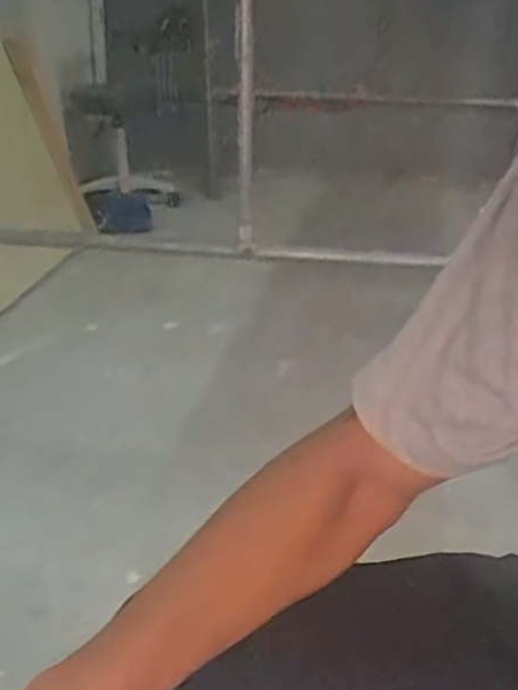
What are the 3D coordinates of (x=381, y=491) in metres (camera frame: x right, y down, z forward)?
(0.080, 0.097, 0.426)

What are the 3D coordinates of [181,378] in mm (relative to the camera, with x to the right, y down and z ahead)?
(-181, 93, 1593)

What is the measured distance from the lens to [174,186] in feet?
7.976

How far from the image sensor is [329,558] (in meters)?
0.416

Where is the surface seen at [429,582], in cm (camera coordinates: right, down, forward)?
(13.0, 18.0, 48.0)

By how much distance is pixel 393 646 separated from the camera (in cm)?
44.9

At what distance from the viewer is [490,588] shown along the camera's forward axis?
1.538ft

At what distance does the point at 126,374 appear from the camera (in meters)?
1.556

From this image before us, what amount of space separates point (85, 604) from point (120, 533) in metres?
0.137

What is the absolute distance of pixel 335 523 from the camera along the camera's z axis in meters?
0.416

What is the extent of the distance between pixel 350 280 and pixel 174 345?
435mm

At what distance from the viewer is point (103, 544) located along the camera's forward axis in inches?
44.53

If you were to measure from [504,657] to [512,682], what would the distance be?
21 mm

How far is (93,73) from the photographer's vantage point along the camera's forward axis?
1.967 metres

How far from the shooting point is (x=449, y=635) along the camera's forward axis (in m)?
0.446
